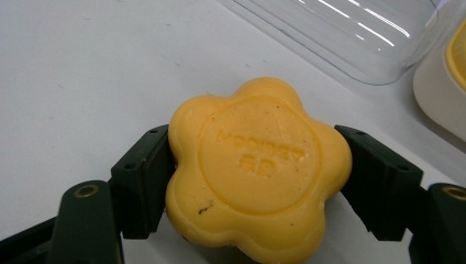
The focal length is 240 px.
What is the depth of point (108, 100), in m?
0.118
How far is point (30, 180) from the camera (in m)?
0.102
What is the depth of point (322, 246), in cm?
9.6
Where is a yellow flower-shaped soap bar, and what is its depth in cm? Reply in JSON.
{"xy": [263, 157], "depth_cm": 7.4}
